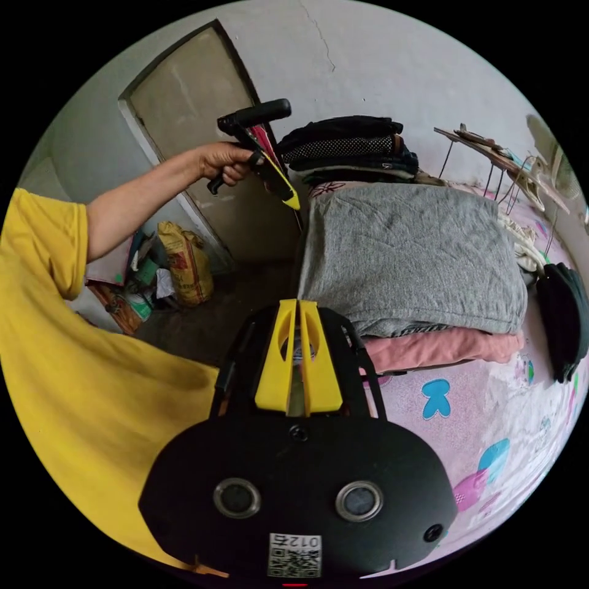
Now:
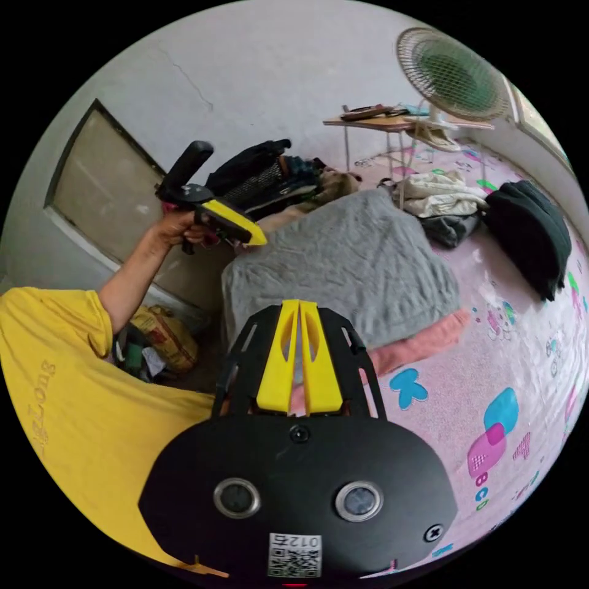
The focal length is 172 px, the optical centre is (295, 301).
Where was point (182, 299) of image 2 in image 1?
[218, 236]
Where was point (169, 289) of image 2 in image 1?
[209, 221]
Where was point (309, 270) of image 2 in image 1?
[424, 228]
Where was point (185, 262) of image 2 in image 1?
[237, 200]
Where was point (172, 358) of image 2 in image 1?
[183, 288]
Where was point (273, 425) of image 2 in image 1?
on the gripper
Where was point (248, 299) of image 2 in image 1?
[349, 227]
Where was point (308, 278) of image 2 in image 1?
[422, 235]
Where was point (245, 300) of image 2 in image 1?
[345, 226]
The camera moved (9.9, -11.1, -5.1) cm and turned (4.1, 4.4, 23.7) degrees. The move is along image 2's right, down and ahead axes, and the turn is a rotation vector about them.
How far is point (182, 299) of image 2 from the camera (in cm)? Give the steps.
Match in image 1: (218, 236)
Lens distortion: too large to triangulate
Depth: about 128.6 cm
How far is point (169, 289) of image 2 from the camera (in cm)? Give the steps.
Match in image 1: (209, 221)
Lens distortion: too large to triangulate
Depth: about 117.9 cm
